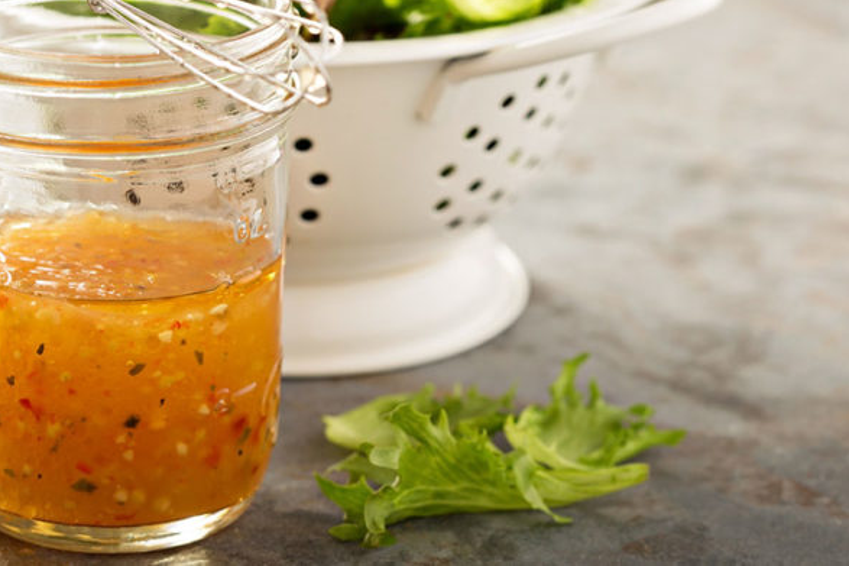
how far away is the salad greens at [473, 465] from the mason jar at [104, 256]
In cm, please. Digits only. 10.1
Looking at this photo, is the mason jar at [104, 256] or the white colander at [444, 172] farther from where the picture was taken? white colander
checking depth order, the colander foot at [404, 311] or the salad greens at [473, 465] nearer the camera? salad greens
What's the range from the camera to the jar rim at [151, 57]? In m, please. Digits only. 0.531
